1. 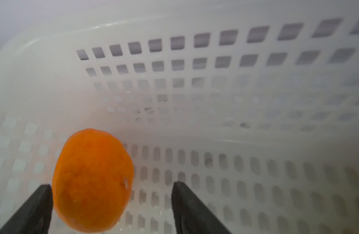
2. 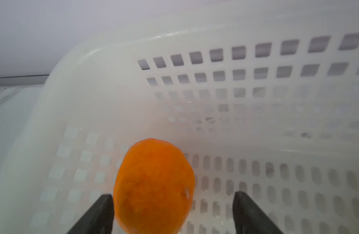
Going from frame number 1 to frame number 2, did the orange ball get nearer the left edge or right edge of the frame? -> Right edge
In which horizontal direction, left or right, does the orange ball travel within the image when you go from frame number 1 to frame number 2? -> Right
